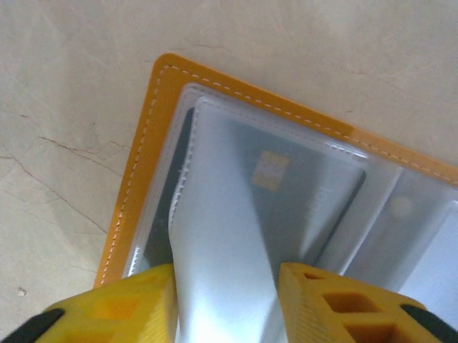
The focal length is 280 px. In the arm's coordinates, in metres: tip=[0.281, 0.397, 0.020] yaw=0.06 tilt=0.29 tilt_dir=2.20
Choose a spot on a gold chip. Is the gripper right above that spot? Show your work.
Gold chip: at (271, 170)
Spot straight below the gripper: (230, 278)
Error right in the image ≈ 0.013 m
Error up in the image ≈ 0.037 m
Image right, in the arm's axes = (cos(yaw), sin(yaw)) = (cos(0.06), sin(0.06)) = (0.998, 0.060)
Image up, in the arm's axes = (-sin(yaw), cos(yaw)) = (-0.060, 0.998)
Move = error right × image right + error up × image up = 0.013 × (0.998, 0.060) + 0.037 × (-0.060, 0.998) = (0.011, 0.038) m
Goal = tip + move = (0.281, 0.397) + (0.011, 0.038) = (0.292, 0.435) m
Length of the move = √(0.011² + 0.038²) = 0.040 m
Lined up (within 0.02 m)? 0.040 ≥ 0.02, so no
